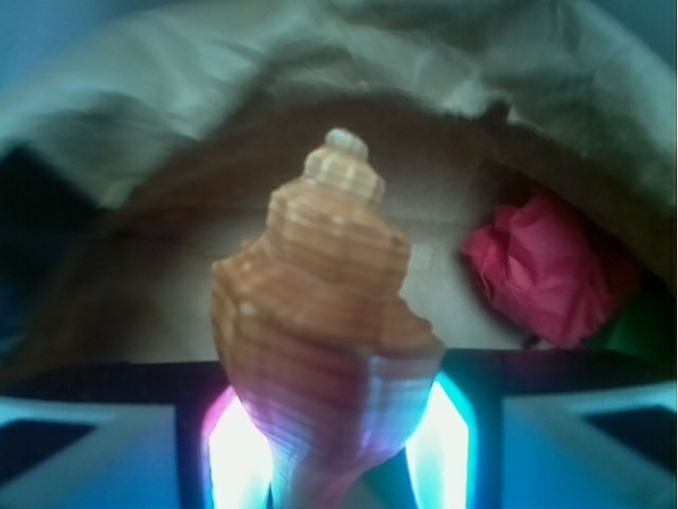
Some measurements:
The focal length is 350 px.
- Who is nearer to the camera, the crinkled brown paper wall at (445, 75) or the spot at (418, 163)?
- The crinkled brown paper wall at (445, 75)
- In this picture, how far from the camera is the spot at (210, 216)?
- 15.9 cm
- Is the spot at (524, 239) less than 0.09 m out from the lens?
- No
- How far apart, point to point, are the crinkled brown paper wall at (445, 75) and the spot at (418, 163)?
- 6.5 cm
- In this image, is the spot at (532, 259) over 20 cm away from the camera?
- No
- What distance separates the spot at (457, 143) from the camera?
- 13.6 cm
